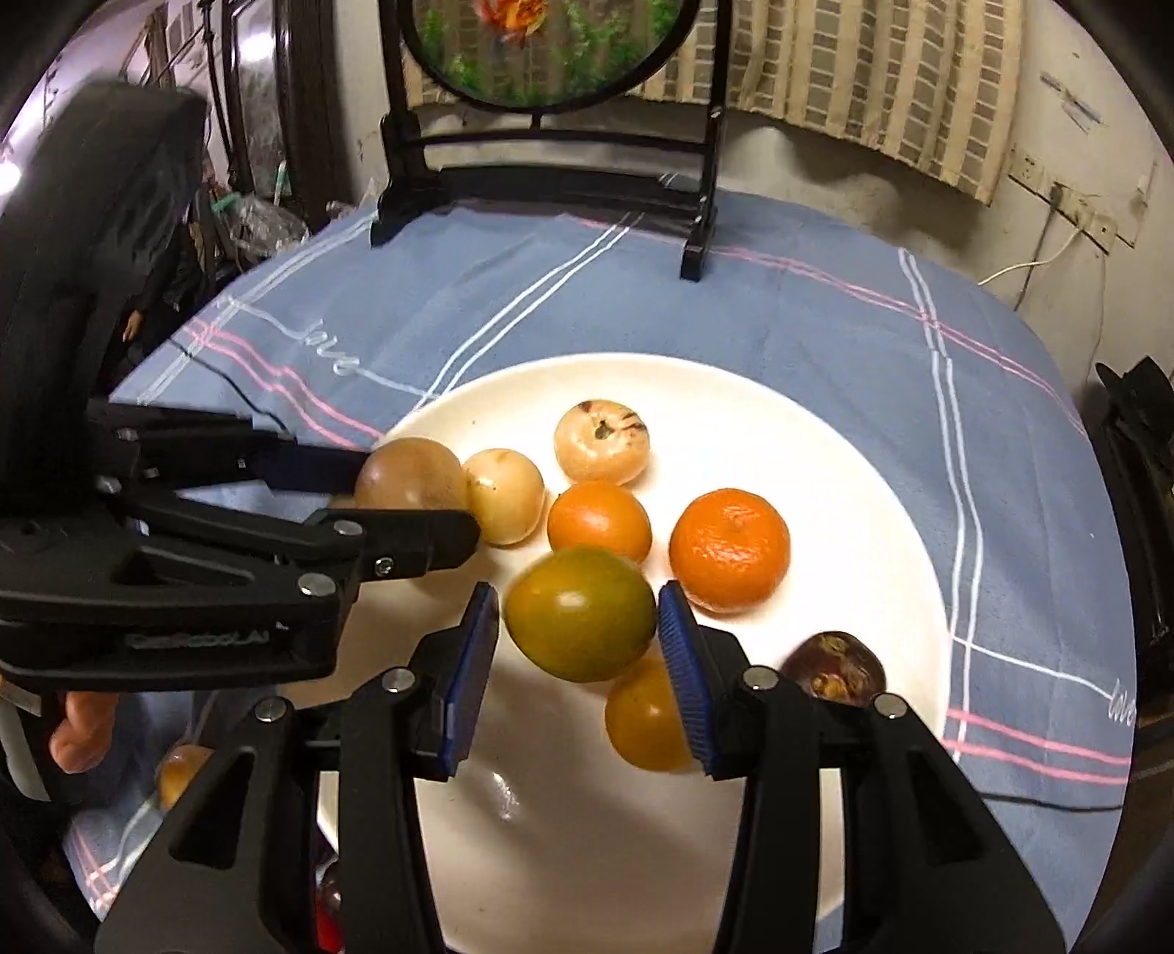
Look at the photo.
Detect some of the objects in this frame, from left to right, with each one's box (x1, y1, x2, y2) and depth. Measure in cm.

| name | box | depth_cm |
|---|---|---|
| clear plastic bag | [216, 193, 309, 261] | 84.6 |
| white plate | [290, 354, 950, 954] | 11.7 |
| black decorative stand | [371, 0, 732, 281] | 41.7 |
| pale yellow fruit | [464, 448, 545, 546] | 16.6 |
| small orange fruit | [547, 481, 652, 564] | 15.6 |
| small orange fruit | [605, 656, 693, 772] | 11.7 |
| small orange fruit | [668, 489, 791, 613] | 14.4 |

